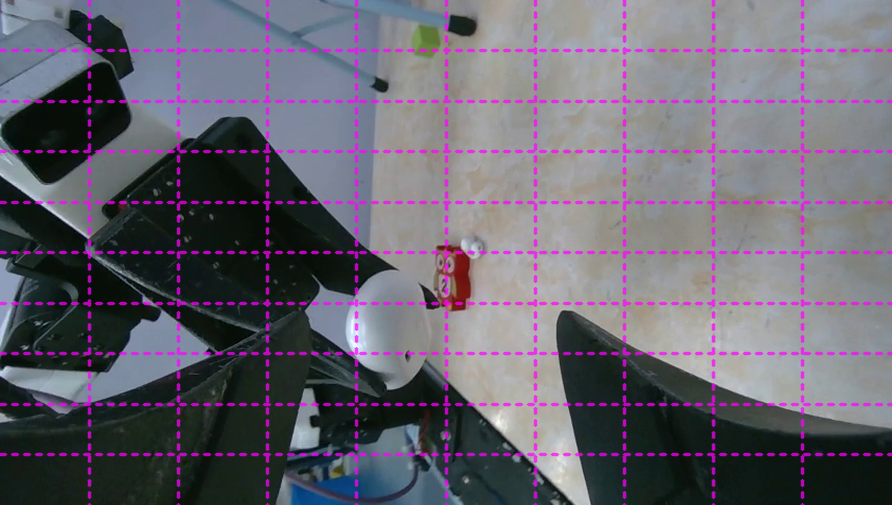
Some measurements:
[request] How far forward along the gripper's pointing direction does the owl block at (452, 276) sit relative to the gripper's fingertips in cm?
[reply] That'd be 22 cm.
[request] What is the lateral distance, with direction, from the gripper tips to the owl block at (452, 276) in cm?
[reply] From here, 1 cm to the right.
